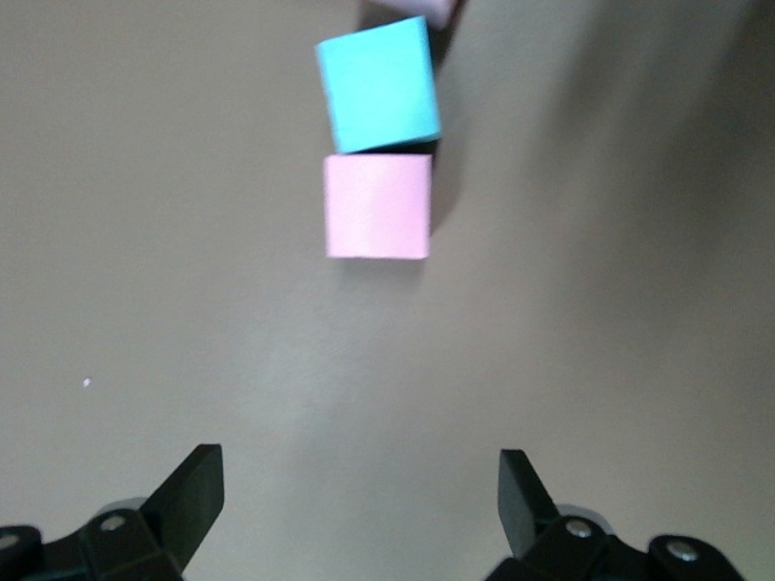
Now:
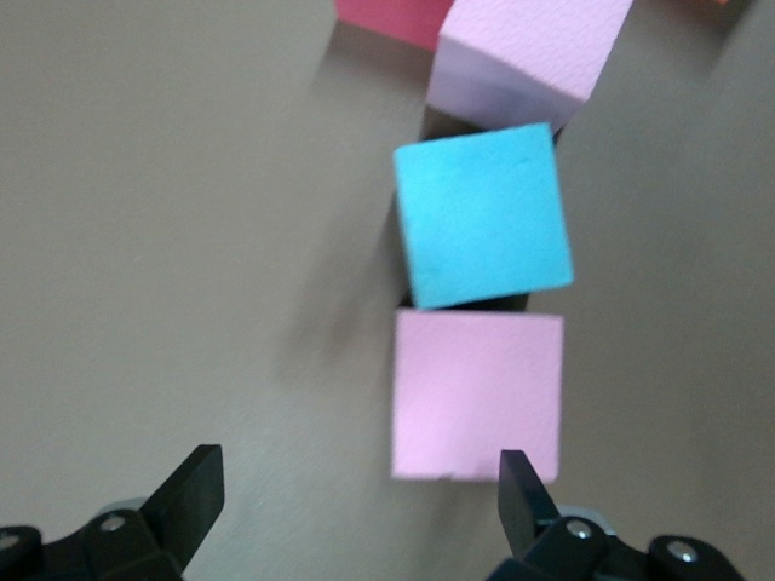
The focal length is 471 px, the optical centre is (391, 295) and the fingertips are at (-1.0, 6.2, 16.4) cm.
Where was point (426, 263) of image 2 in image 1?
[344, 122]
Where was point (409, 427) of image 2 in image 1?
[336, 228]
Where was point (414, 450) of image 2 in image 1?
[340, 242]
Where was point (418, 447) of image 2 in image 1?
[342, 240]
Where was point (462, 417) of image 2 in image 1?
[368, 221]
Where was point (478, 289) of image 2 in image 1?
[378, 139]
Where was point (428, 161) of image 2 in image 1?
[342, 50]
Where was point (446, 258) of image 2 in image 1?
[357, 118]
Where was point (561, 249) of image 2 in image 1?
[430, 110]
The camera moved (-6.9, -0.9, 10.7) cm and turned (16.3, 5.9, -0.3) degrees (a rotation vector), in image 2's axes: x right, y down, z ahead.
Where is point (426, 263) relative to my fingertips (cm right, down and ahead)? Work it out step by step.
Match in image 1: (344, 122)
Lens distortion: small
Without the rotation = (344, 122) rotated by (-16.3, -5.9, 0.3) degrees = (299, 261)
Parallax in x = 299 − 426 = -127 px
Pixels from centre = 299 − 391 = -92 px
Depth = (focal length × move right − pixels from centre × move ahead) / parallax = (471 × (-6.9) − (-92) × 10.7) / (-127) = (-3249.9 − (-984.4)) / (-127) = -2265.5 / (-127) = 17.8 cm
Right of the camera = (x − centre x) × depth / focal length = (426 − 391) × 17.8 / 471 = 1.3 cm
Down from the camera = (y − centre y) × depth / focal length = (263 − 295) × 17.8 / 471 = -1.2 cm
From the fingertips = (right, down, depth) − fingertips = (1.3, -1.2, 17.8) − (-1.0, 6.2, 16.4) = (2.3, -7.4, 1.4) cm
Between the fingers? no
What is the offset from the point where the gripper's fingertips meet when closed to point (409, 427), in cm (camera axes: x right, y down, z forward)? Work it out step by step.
Match in image 1: (336, 228)
Lens distortion: small
Without the rotation = (336, 228) rotated by (-16.3, -5.9, 0.3) degrees = (286, 363)
Parallax in x = 286 − 409 = -123 px
Pixels from centre = 286 − 391 = -105 px
Depth = (focal length × move right − pixels from centre × move ahead) / parallax = (471 × (-6.9) − (-105) × 10.7) / (-123) = (-3249.9 − (-1123.5)) / (-123) = -2126.4 / (-123) = 17.3 cm
Right of the camera = (x − centre x) × depth / focal length = (409 − 391) × 17.3 / 471 = 0.7 cm
Down from the camera = (y − centre y) × depth / focal length = (427 − 295) × 17.3 / 471 = 4.8 cm
From the fingertips = (right, down, depth) − fingertips = (0.7, 4.8, 17.3) − (-1.0, 6.2, 16.4) = (1.7, -1.4, 0.9) cm
Between the fingers? maybe
